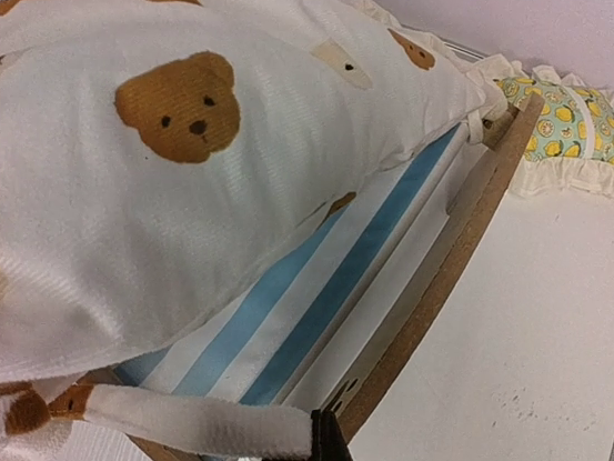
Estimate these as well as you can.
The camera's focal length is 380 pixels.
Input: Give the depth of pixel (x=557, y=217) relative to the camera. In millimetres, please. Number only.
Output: 376
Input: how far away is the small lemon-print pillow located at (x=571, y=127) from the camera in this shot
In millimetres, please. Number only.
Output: 352
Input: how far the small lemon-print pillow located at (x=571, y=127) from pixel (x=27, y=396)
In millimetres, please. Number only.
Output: 492
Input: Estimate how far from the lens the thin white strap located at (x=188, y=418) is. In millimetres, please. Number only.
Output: 72
